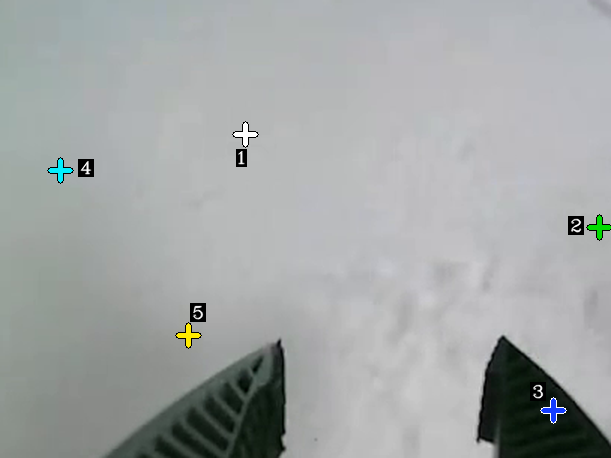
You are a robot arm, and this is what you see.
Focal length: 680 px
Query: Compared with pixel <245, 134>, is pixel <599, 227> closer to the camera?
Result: yes
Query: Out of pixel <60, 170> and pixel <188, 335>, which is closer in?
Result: pixel <188, 335>
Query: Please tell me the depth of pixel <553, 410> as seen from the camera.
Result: 10.5 centimetres
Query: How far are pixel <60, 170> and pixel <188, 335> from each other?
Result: 10.0 centimetres
